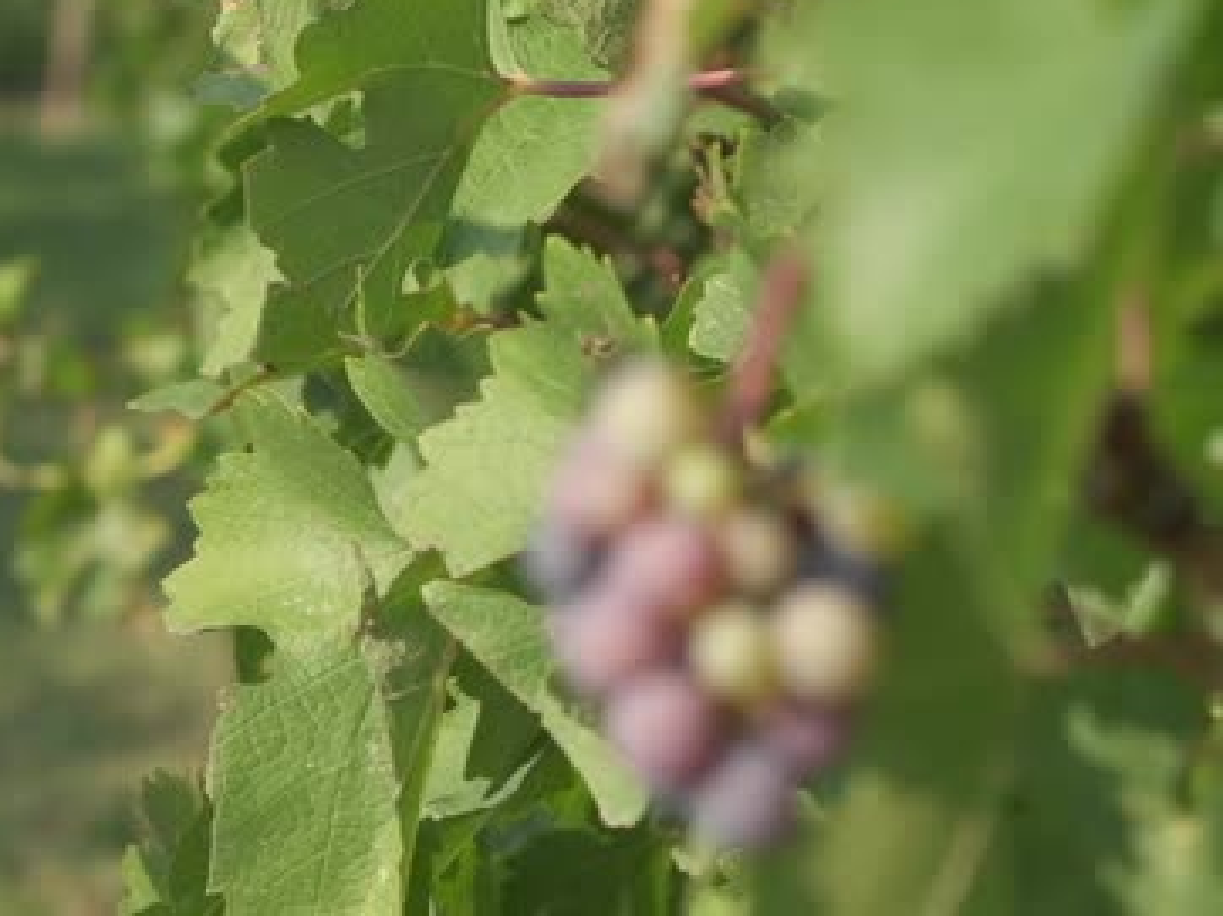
Find the depth of the purple grape near <744, 799>.
57.7 cm
open gripper how much for the green grape near <826, 643>?
1.3 cm
How far should the jaws open to grab the grape cluster?
4.5 cm
What gripper opening do I need for the purple grape near <744, 799>?
1.2 cm
